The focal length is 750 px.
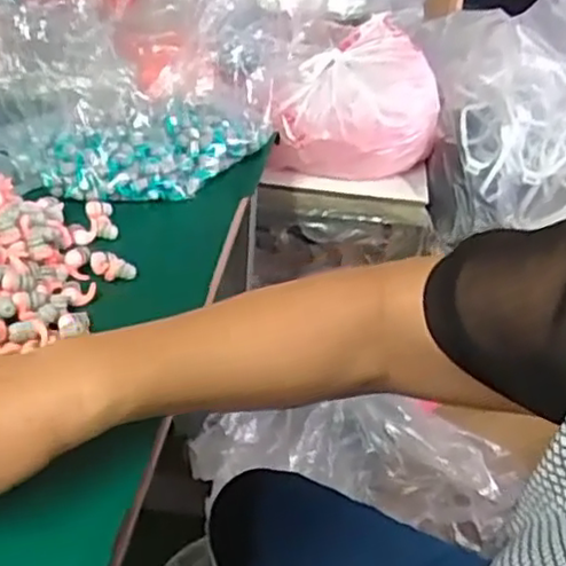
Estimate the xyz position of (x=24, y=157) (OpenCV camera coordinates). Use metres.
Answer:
(-0.219, -0.106, 0.640)

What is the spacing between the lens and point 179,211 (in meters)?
0.641

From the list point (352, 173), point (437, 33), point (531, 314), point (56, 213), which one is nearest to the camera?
point (531, 314)

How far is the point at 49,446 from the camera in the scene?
341mm

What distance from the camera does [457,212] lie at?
2.739ft

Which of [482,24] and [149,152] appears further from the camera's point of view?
[482,24]

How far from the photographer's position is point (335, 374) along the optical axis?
41.0cm

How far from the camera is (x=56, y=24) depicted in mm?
687

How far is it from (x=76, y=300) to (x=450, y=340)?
0.262 meters

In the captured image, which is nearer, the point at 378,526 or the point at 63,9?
the point at 378,526

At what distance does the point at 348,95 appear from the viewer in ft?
2.600

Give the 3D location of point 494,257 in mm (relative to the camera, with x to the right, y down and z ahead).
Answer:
(105, -13, 371)

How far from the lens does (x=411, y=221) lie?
842 millimetres

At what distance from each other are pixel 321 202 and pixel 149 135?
0.245 m

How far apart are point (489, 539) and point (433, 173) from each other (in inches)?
19.85

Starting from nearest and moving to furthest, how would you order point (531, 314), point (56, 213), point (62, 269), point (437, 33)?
point (531, 314), point (62, 269), point (56, 213), point (437, 33)

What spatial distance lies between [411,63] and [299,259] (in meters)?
0.250

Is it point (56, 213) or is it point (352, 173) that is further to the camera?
point (352, 173)

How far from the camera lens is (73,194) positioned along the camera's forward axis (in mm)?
621

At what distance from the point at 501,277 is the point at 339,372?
106mm

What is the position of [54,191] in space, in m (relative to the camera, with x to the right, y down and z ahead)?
(-0.189, -0.075, 0.623)

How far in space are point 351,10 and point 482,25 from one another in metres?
0.199

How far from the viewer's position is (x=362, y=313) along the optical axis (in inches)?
16.14
